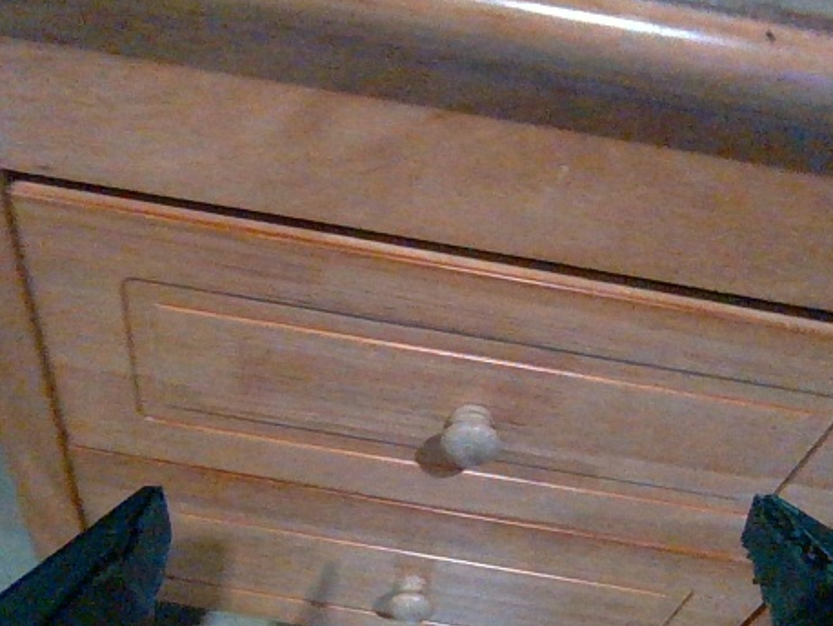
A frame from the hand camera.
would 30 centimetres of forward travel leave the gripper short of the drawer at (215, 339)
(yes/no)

No.

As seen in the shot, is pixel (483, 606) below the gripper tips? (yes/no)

Yes.

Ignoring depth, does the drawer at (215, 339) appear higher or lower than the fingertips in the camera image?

Higher.

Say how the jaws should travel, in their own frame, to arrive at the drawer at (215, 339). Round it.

8 centimetres to the left, 6 centimetres down, 17 centimetres forward.

